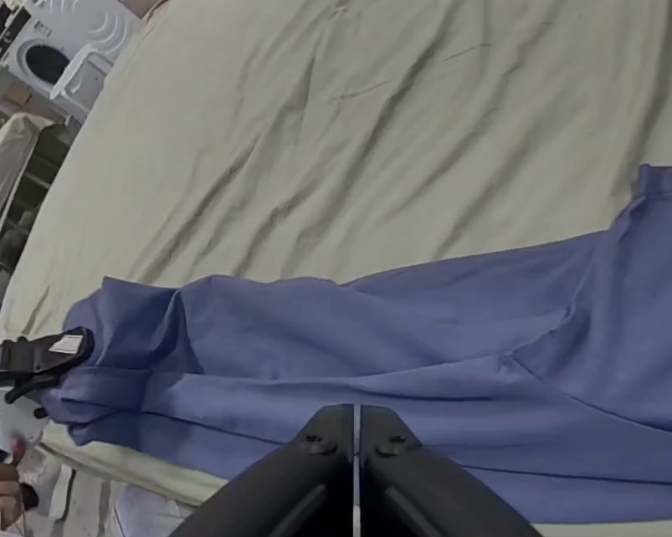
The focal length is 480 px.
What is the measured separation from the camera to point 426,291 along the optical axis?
30.4cm

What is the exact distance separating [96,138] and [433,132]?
2.837ft

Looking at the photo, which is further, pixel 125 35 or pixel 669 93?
pixel 125 35

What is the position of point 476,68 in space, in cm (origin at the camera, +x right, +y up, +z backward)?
(11.8, 16.7, -36.4)

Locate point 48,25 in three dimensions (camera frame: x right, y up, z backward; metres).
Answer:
(-1.664, 1.332, -2.160)

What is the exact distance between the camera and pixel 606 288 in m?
0.22

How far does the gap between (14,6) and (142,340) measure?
2984mm

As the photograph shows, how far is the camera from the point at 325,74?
0.49 metres

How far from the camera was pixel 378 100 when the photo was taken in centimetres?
42.1

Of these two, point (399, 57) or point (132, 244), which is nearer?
point (399, 57)

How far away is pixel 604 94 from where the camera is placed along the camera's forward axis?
0.931 ft

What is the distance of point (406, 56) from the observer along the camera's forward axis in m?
0.42

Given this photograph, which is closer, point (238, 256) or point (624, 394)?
point (624, 394)

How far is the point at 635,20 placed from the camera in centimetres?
28.5

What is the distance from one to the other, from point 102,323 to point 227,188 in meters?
0.21

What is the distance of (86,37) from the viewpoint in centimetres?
237.9

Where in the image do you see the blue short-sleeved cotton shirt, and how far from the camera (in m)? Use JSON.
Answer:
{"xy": [594, 355], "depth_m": 0.208}

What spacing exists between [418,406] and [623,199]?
173 millimetres
